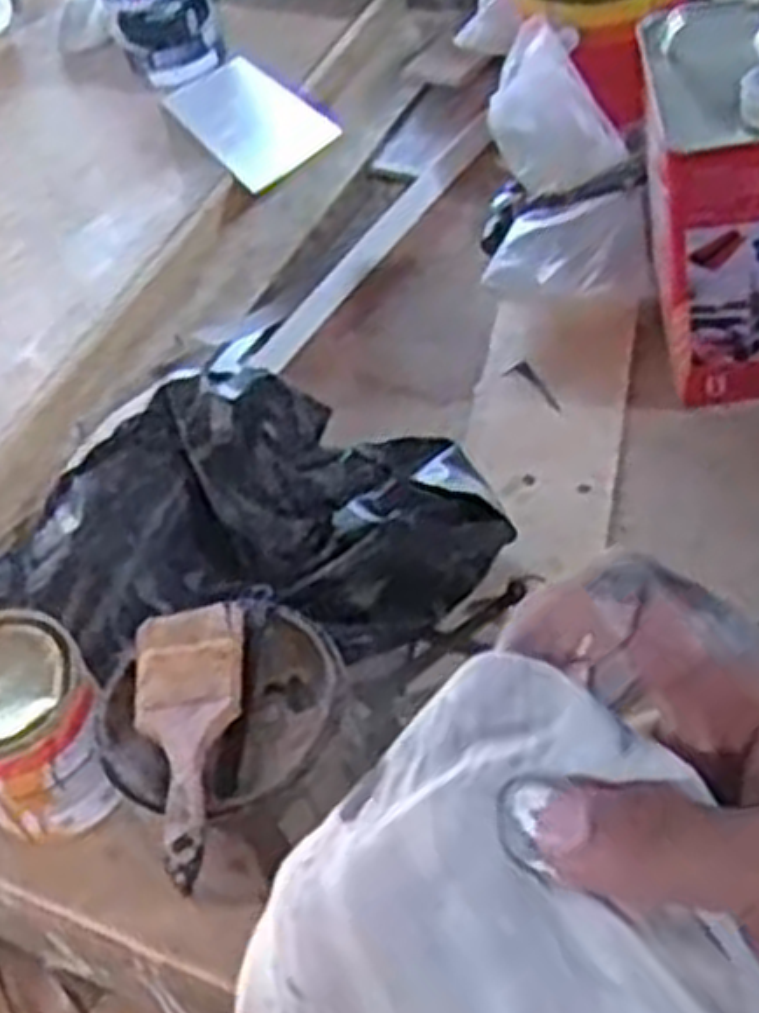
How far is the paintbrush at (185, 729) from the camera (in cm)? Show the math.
Edge pixels: (200, 607), (188, 895)
Physical size across the line of sight: about 17.0 cm
Size in pixels = sqrt((200 - 188)^2 + (895 - 607)^2) = 288 px
Focal length: about 1380 px
Depth = focal length * physical size / size in pixels = 1380 * 17.0 / 288 = 81.5 cm
